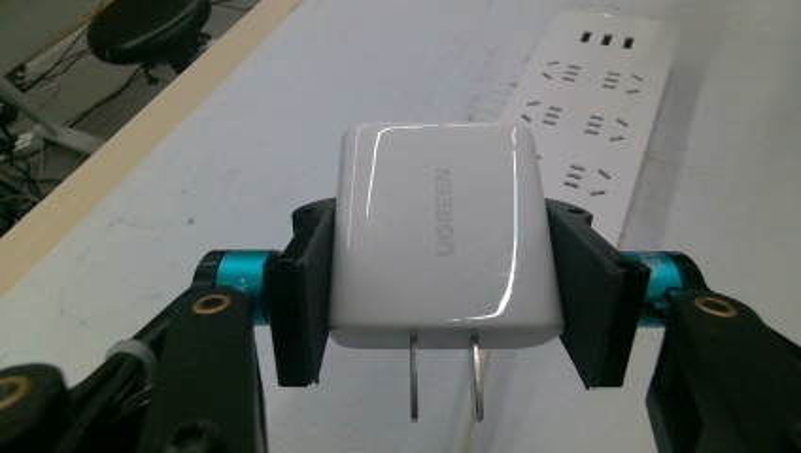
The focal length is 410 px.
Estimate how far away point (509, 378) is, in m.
0.198
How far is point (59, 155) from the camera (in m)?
1.645
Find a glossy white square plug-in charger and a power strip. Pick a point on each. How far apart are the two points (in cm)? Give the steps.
Glossy white square plug-in charger: pixel (443, 278), depth ~ 9.0 cm
Power strip: pixel (590, 85), depth ~ 26.5 cm
Gap across the image ~ 15.4 cm
Depth gap = 26.5 - 9.0 = 17.5 cm
Total distance = sqrt(gap across the image**2 + depth gap**2) = sqrt(15.4**2 + 17.5**2) = 23.3 cm
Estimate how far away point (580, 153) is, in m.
0.235
